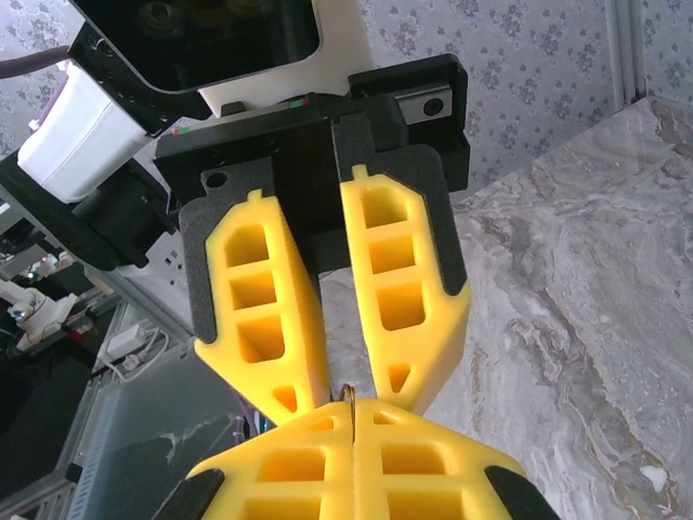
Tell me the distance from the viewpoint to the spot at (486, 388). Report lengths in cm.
approx. 51.6 centimeters
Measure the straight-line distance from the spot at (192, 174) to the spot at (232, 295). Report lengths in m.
approx. 0.045 meters
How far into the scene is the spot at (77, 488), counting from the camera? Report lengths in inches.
approx. 29.4 inches
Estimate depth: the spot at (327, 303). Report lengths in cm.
approx. 77.5 centimeters
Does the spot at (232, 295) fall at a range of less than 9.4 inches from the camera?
yes
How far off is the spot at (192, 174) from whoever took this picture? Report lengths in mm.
approx. 126 millimeters
